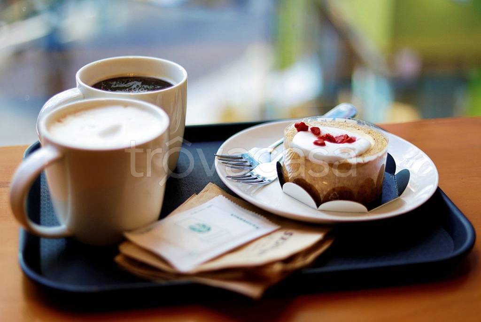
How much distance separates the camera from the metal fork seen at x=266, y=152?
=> 71.8 centimetres.
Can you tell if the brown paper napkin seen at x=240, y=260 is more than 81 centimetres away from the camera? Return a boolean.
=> False
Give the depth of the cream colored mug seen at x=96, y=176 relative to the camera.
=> 54.5 centimetres.
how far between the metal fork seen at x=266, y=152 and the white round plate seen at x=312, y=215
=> 12.6 centimetres.
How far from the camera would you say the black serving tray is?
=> 55.8 centimetres.
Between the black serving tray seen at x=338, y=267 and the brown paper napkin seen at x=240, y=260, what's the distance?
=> 7.2 centimetres.
